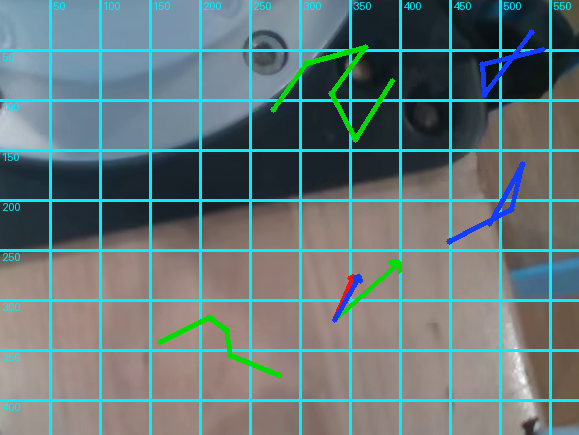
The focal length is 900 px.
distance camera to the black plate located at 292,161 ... 0.183 m
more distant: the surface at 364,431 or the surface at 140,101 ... the surface at 364,431
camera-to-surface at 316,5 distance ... 0.163 m
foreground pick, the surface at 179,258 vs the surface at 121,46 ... the surface at 121,46
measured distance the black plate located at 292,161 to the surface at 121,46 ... 0.066 m
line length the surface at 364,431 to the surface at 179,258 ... 0.052 m
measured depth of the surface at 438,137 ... 0.186 m
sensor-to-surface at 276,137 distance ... 0.170 m
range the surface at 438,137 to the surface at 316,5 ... 0.041 m
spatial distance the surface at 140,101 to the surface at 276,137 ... 0.030 m
